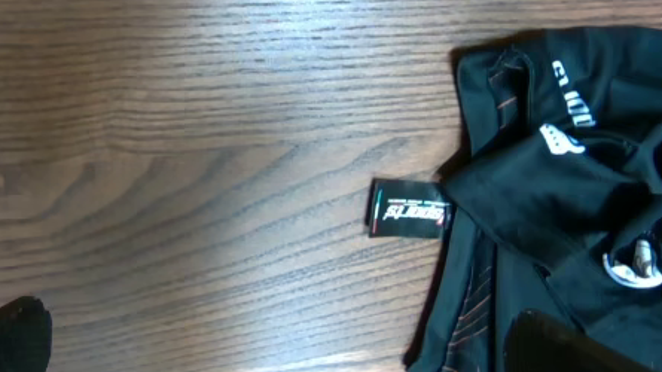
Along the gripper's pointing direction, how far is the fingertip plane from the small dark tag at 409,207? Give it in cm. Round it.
approximately 14 centimetres
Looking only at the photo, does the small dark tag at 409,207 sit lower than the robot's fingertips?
no
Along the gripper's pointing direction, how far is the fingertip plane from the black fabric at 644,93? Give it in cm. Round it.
approximately 16 centimetres
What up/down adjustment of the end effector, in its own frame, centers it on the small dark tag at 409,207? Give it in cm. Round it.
6 centimetres down
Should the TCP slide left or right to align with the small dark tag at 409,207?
right
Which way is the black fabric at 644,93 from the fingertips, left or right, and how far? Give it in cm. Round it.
18 centimetres right
